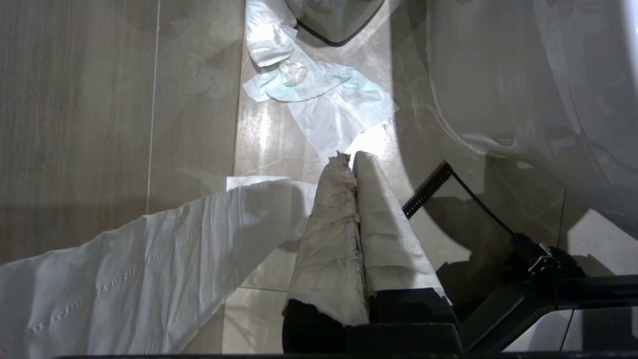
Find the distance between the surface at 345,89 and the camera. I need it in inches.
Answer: about 22.7 inches
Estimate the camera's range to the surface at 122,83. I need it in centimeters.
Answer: about 26.0 centimeters
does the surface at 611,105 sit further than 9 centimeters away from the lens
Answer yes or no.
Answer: yes
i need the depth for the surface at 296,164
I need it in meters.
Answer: about 0.587 meters
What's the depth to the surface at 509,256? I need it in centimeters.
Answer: about 59.6 centimeters
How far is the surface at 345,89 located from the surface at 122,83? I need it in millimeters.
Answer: about 383 millimeters
